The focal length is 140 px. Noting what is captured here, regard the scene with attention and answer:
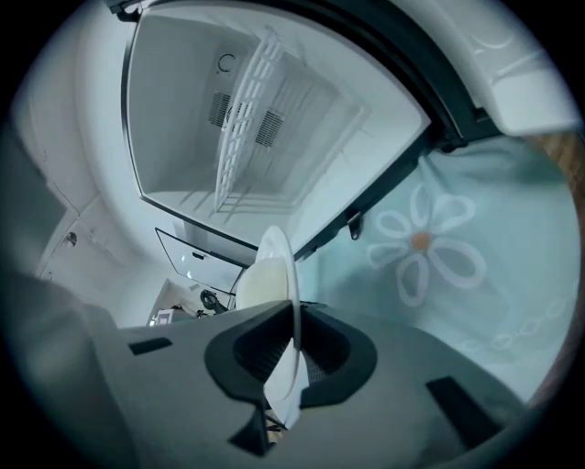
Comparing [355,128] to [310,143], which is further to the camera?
[310,143]

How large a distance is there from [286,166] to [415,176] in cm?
31.1

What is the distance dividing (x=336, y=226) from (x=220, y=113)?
1.276ft

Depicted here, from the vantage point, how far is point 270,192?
43.2 centimetres

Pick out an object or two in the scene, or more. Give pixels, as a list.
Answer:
- white wire shelf [239,118]

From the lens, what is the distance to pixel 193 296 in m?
2.68

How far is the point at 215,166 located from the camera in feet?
1.20

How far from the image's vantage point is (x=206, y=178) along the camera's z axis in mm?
336

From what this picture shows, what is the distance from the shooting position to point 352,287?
188mm

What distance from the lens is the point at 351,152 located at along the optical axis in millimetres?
228

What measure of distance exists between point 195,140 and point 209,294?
1274 millimetres

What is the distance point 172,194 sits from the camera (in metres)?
0.27

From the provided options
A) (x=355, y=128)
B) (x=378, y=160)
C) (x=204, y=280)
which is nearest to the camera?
(x=378, y=160)

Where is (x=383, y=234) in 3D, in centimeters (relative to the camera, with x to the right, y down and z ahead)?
(12.5, 0.0, 17.0)

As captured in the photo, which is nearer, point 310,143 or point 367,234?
point 367,234

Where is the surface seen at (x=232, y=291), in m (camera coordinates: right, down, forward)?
(-0.884, 0.841, 1.872)

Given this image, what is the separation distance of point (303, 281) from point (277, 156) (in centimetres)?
33.3

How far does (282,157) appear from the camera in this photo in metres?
0.34
